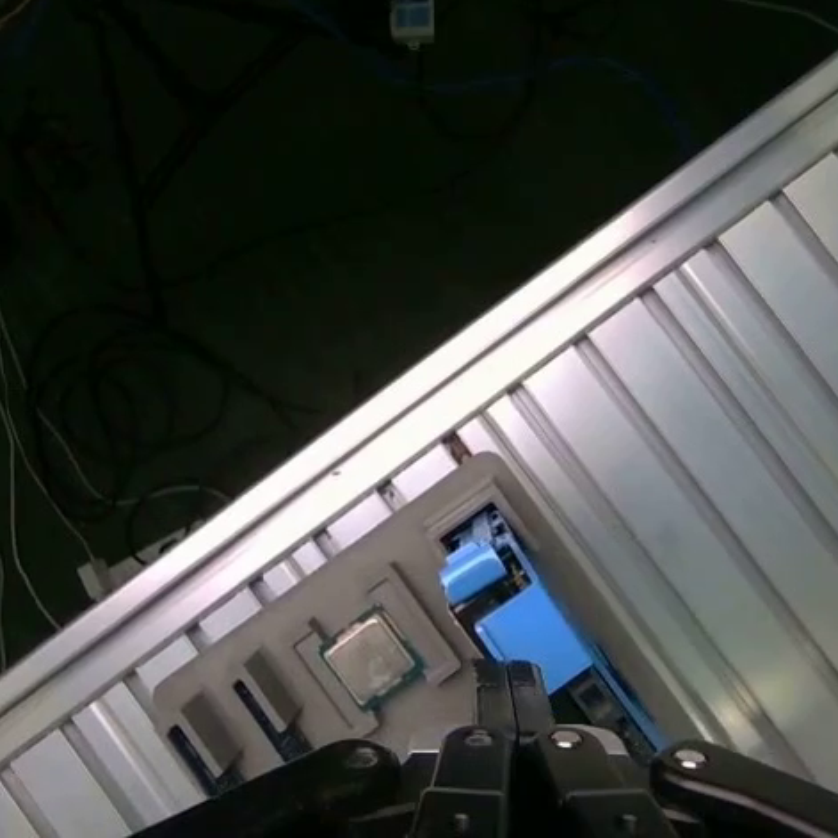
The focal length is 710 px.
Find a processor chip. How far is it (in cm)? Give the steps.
Location: (369, 659)
Edge pixels: (347, 628), (392, 689)
Span in pixels = sqrt((392 - 347)**2 + (689 - 628)**2) = 76 px
True span ~ 3.5 cm
Distance = focal length * true span / span in pixels = 710 * 3.5 / 76 = 32.7 cm
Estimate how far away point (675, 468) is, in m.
0.34
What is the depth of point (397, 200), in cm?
118.3
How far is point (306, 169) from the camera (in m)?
1.19
